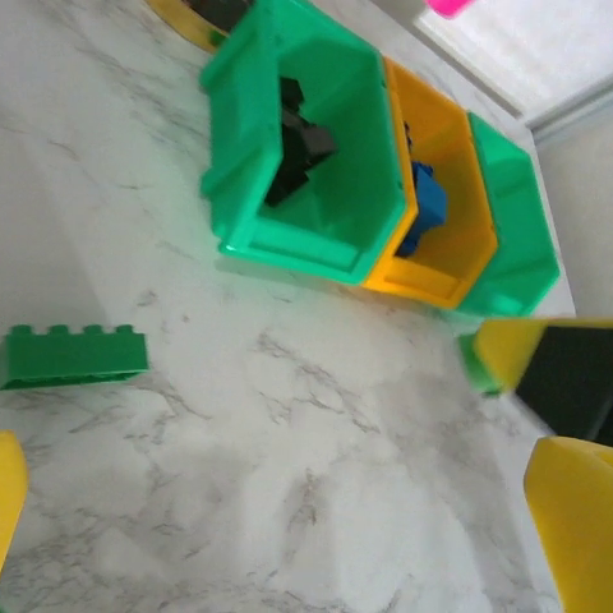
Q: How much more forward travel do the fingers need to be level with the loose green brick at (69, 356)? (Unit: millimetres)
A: 112 millimetres forward.
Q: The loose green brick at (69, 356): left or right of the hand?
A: Left.
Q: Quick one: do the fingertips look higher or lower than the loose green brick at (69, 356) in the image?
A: Lower.
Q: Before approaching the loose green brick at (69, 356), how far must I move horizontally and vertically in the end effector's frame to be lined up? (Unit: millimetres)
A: 93 millimetres left / 57 millimetres down.
